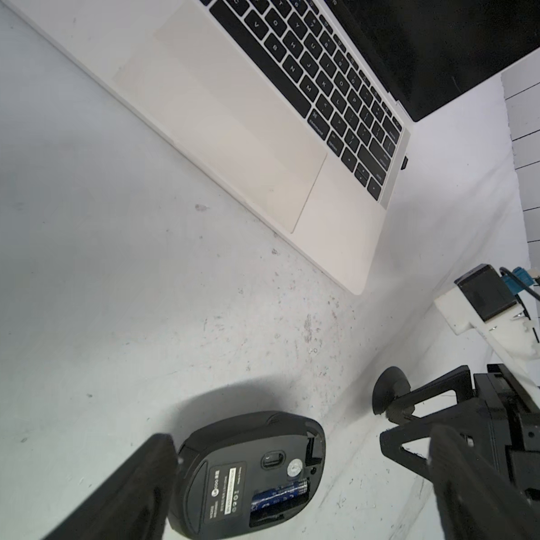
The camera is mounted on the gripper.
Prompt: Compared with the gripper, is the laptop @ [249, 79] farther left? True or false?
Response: true

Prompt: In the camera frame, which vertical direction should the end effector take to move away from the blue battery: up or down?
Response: up

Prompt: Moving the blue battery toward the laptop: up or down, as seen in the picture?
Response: up

